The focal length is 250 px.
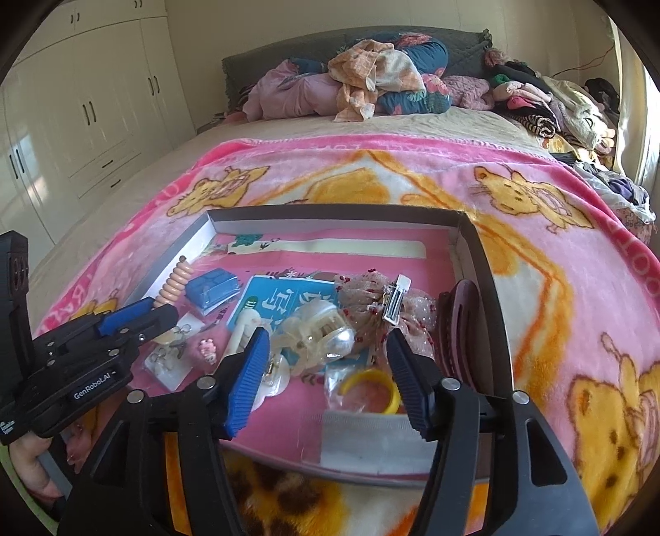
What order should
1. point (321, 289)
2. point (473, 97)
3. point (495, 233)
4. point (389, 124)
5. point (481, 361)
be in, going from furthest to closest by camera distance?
point (473, 97)
point (389, 124)
point (495, 233)
point (321, 289)
point (481, 361)

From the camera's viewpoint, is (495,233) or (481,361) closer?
(481,361)

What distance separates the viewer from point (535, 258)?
0.203 metres

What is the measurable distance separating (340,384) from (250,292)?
123 mm

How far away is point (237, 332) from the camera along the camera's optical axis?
0.159 meters

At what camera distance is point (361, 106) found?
2.704 feet

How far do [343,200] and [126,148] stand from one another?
2.445 metres

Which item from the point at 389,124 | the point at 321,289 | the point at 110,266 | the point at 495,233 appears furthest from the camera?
the point at 389,124

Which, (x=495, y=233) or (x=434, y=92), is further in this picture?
(x=434, y=92)

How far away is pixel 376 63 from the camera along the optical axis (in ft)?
2.519

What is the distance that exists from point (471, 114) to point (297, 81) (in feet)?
2.812

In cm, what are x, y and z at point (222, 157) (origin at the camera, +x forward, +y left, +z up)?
(60.9, 28.8, 31.3)

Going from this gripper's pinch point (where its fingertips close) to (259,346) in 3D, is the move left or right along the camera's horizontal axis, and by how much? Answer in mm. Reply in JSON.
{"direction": "left", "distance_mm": 30}

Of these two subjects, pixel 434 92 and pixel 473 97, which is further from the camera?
pixel 473 97

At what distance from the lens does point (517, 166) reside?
36.9 cm

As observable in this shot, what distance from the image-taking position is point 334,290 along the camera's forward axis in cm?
21.1

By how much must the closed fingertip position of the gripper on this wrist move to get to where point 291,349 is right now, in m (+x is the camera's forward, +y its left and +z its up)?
(0.020, 0.023, -0.011)

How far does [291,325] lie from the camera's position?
0.150 m

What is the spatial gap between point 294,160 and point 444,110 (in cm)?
84.8

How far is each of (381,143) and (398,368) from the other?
0.520 m

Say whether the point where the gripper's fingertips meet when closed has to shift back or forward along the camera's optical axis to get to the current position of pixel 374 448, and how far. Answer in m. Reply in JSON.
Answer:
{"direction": "back", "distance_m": 0.034}

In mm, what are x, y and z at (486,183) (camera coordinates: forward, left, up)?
(333, -256, 141)

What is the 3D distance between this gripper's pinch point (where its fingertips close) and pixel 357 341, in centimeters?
2.7

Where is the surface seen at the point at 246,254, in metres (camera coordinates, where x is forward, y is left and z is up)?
(0.269, 0.089, 0.018)

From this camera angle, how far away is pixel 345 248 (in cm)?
25.2

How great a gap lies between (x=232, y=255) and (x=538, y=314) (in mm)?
314

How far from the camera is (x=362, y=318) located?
0.148 meters
